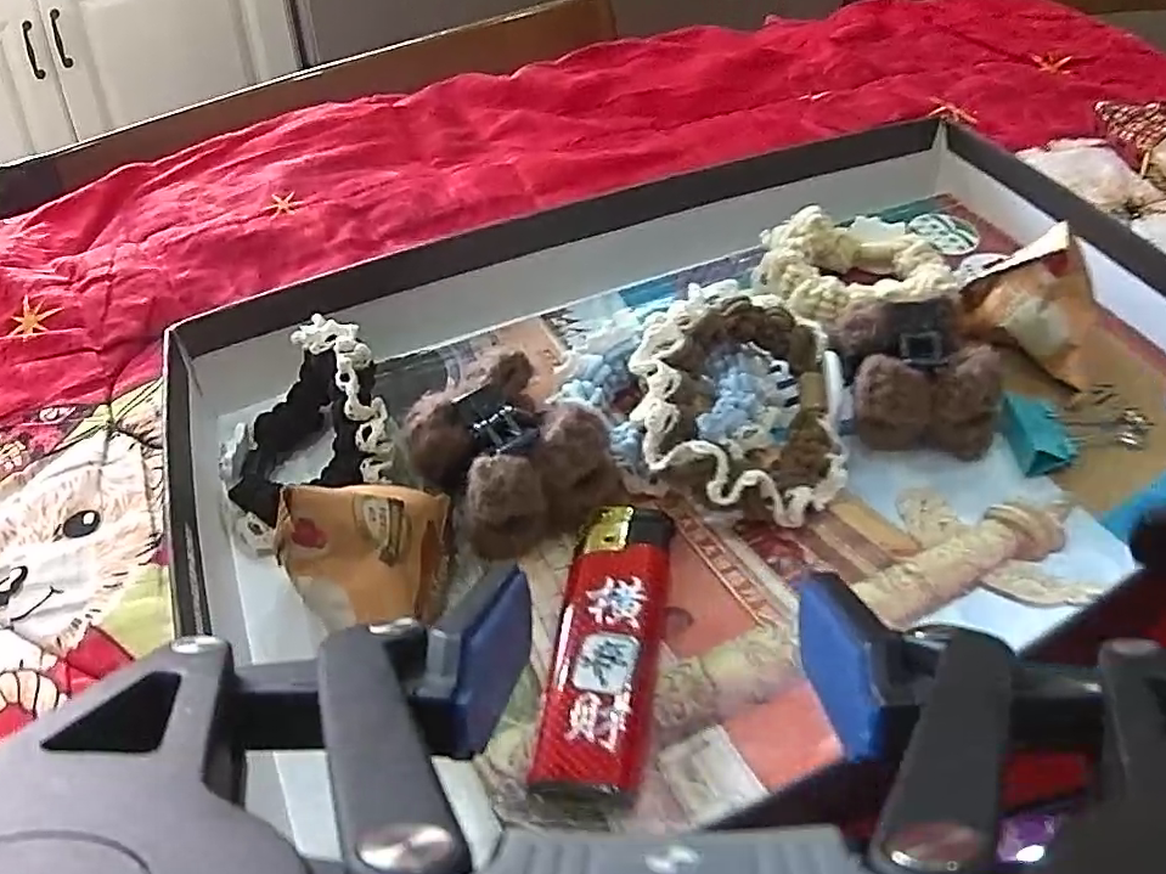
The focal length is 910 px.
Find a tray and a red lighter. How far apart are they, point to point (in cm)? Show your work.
Tray: at (742, 729), depth ≈ 19.5 cm
Red lighter: at (593, 729), depth ≈ 18.3 cm
Offset across the image ≈ 3.3 cm
Depth offset = 19.5 - 18.3 = 1.2 cm
Straight-line distance = sqrt(offset across the image^2 + depth offset^2) = sqrt(3.3^2 + 1.2^2) = 3.5 cm
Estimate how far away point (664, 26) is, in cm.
138.6
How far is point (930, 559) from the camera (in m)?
0.233
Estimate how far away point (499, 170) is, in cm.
41.0
